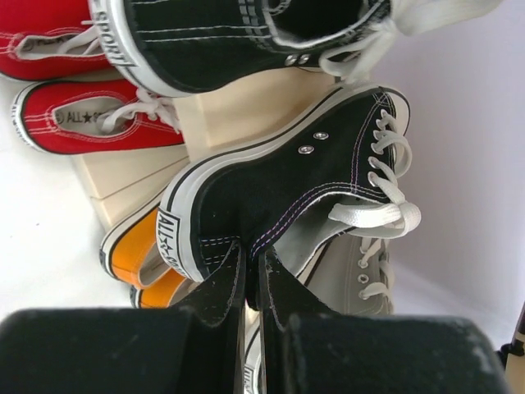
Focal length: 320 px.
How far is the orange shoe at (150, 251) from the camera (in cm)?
36.2
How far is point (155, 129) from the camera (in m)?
0.327
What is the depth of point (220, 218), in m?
0.142
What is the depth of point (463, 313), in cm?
44.2
